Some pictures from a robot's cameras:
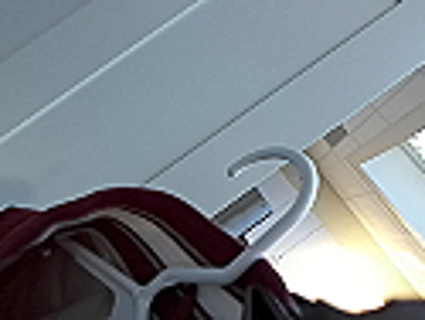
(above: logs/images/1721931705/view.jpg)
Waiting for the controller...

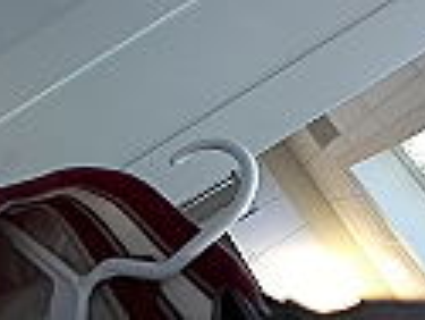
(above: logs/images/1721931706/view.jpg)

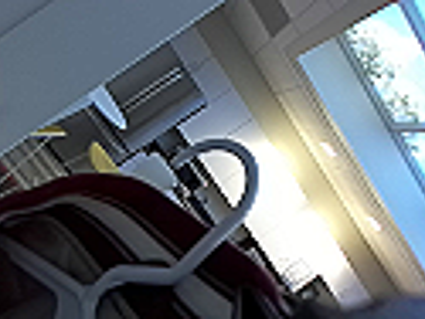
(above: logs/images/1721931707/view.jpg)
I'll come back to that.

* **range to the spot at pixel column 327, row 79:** 3192 millimetres
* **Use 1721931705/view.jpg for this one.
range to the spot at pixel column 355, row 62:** 495 millimetres
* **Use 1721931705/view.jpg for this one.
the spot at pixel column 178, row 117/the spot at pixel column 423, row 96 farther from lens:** The spot at pixel column 423, row 96
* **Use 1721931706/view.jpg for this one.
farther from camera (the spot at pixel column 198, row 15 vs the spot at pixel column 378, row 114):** The spot at pixel column 378, row 114
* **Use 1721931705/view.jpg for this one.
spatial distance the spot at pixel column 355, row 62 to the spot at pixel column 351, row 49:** 22 millimetres
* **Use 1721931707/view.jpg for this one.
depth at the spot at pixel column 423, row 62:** 2551 millimetres
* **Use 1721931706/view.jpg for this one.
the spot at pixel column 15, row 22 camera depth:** 503 millimetres
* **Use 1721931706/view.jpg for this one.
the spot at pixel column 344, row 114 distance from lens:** 2804 millimetres
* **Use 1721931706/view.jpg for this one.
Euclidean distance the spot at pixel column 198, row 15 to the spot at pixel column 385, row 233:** 3499 millimetres
